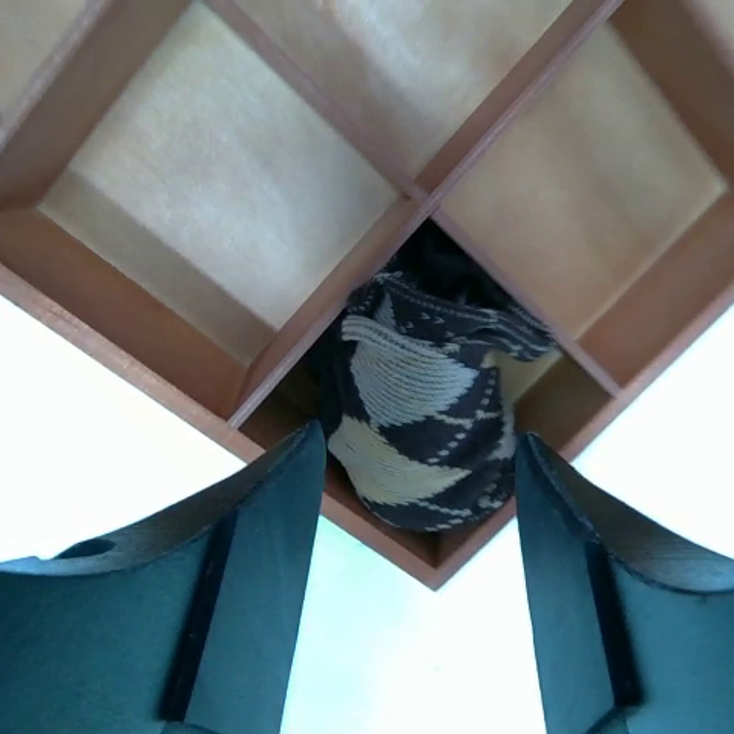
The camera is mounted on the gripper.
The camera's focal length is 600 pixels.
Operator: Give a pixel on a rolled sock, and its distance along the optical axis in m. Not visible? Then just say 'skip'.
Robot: (417, 422), 0.16 metres
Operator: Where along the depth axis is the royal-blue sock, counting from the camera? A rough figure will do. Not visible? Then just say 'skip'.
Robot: skip
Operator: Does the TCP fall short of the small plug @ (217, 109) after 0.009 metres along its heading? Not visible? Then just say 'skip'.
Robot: skip
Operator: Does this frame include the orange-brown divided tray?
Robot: yep
